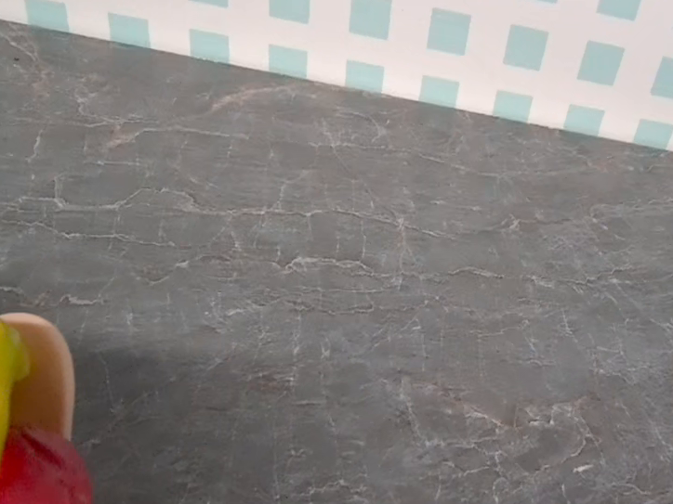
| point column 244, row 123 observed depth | 41.2 centimetres |
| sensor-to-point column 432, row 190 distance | 37.2 centimetres |
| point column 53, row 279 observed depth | 30.3 centimetres |
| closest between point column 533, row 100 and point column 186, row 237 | point column 186, row 237 |
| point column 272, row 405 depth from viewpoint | 25.6 centimetres |
